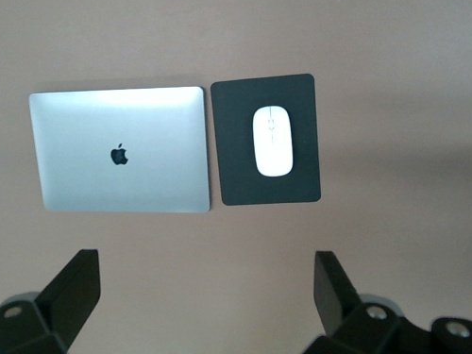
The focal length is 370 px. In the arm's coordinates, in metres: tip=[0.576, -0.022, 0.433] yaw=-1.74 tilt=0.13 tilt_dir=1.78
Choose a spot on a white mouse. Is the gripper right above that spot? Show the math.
White mouse: pixel (271, 126)
Where the gripper would land: (256, 134)
Error right in the picture ≈ 0.023 m
Error up in the picture ≈ 0.012 m
Picture right, in the arm's axes = (cos(yaw), sin(yaw)) = (cos(-1.74), sin(-1.74)) = (-0.168, -0.986)
Picture up, in the arm's axes = (-sin(yaw), cos(yaw)) = (0.986, -0.168)
Move = error right × picture right + error up × picture up = 0.023 × (-0.168, -0.986) + 0.012 × (0.986, -0.168) = (0.008, -0.025) m
Target = tip + move = (0.576, -0.022) + (0.008, -0.025) = (0.584, -0.047) m
Length of the move = √(0.008² + (-0.025)²) = 0.026 m
Lined up (within 0.02 m)? 0.026 ≥ 0.02, so no
